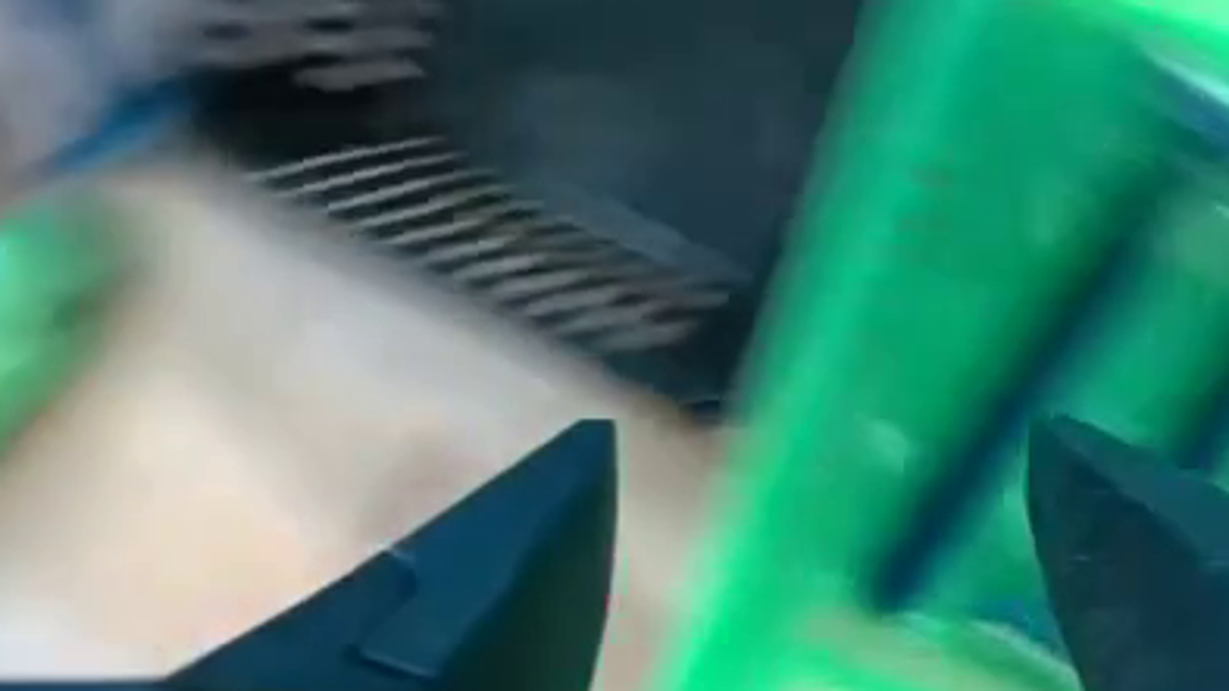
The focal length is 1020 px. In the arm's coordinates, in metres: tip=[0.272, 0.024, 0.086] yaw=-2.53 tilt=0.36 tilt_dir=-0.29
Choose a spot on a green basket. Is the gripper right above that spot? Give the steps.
Green basket: pixel (1224, 214)
Going straight down, the gripper lands at: (919, 371)
Error right in the picture ≈ 0.056 m
Error up in the picture ≈ 0.031 m
Picture right, in the arm's axes = (cos(yaw), sin(yaw)) = (cos(-2.53), sin(-2.53)) = (-0.819, -0.574)
Picture up, in the arm's axes = (-sin(yaw), cos(yaw)) = (0.574, -0.819)
Move = error right × picture right + error up × picture up = 0.056 × (-0.819, -0.574) + 0.031 × (0.574, -0.819) = (-0.028, -0.058) m
Target = tip + move = (0.272, 0.024) + (-0.028, -0.058) = (0.244, -0.034) m
Distance to move = √((-0.028)² + (-0.058)²) = 0.064 m
Lined up (within 0.02 m)? 0.064 ≥ 0.02, so no
